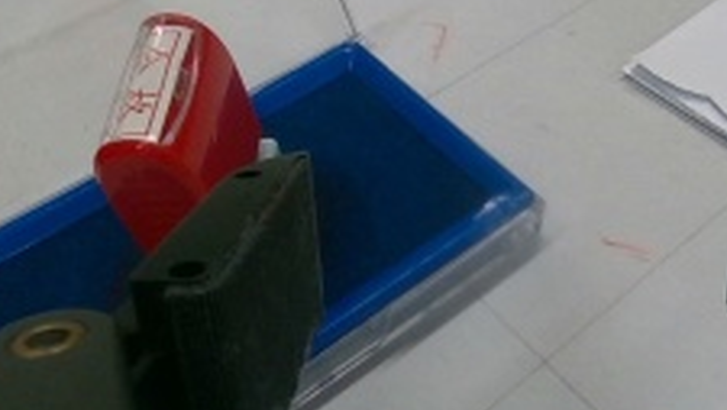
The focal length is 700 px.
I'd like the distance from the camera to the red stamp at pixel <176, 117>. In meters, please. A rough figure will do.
It's 0.15 m away.
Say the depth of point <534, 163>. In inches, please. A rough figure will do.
The depth is 8 in.
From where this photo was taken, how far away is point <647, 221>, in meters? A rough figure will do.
About 0.19 m from the camera.
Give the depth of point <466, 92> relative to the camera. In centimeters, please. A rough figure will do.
I'd estimate 23 cm.
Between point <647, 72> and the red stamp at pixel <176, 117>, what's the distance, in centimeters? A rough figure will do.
15 cm
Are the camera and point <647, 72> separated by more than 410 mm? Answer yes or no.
no
